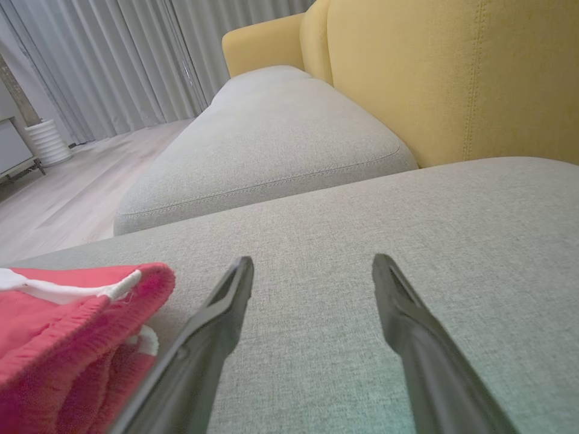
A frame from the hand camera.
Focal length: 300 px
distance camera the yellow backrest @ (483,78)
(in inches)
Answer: 15.7 inches
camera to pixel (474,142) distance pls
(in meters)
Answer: 0.443 meters
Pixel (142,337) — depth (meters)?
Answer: 0.168 meters
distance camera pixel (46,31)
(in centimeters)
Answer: 305.2 centimeters
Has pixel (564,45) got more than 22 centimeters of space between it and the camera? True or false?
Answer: true
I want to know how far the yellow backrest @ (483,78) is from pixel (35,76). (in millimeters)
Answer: 4141 millimeters
